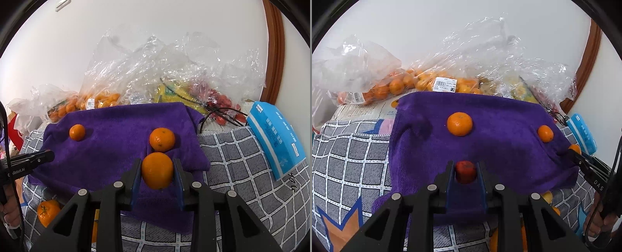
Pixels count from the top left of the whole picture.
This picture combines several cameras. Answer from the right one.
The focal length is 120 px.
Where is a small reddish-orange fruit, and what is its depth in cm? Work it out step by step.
Pixel: (465, 171)
Edges: (465, 160), (466, 184)
Apparent span = √((466 - 465)² + (184 - 160)²) = 24 px
Real span ≈ 2.3 cm
Distance from the camera = focal length · real span / apparent span = 120 · 2.3 / 24 = 11.5 cm
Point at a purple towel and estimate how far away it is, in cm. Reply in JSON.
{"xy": [496, 124], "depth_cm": 23.8}
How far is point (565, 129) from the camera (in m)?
0.292
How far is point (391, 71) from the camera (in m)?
0.185
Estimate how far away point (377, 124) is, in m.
0.171
